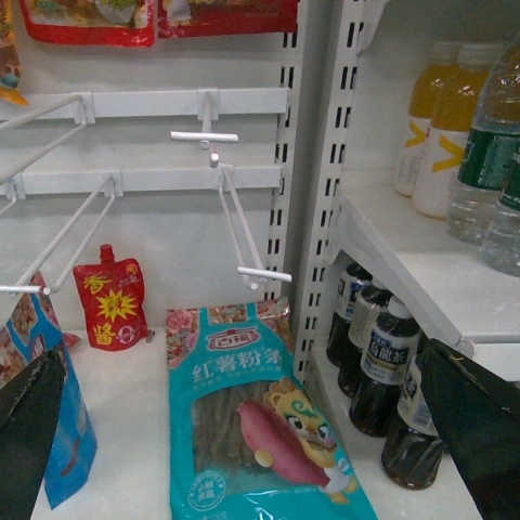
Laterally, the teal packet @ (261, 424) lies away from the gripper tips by 0.062 m right.
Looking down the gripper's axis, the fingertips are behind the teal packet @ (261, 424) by 0.257 m.
